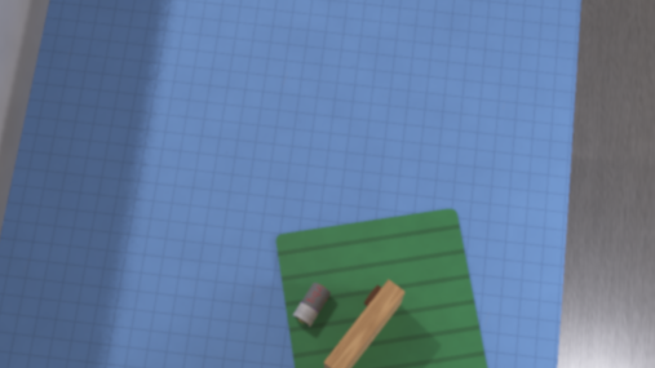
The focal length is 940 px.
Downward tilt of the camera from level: 71 deg
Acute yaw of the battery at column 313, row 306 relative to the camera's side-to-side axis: 58 deg
